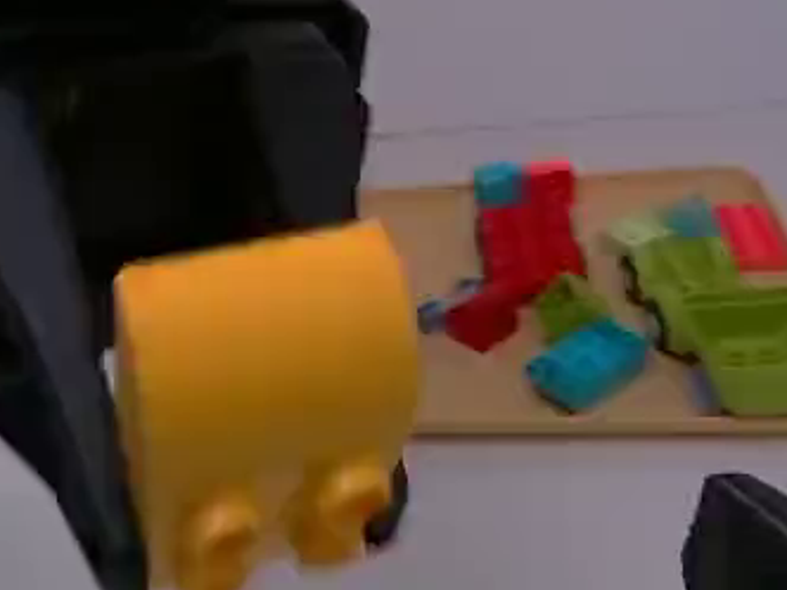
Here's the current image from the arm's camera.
- If the centre marker had to be moved to sit on the small yellow plastic block at 269,351, should the marker go right or left?
- Left
- If a spotlight sweeping sideways lit the small yellow plastic block at 269,351 first and then the green vehicle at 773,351, which way was it moving, right or left?
- Right
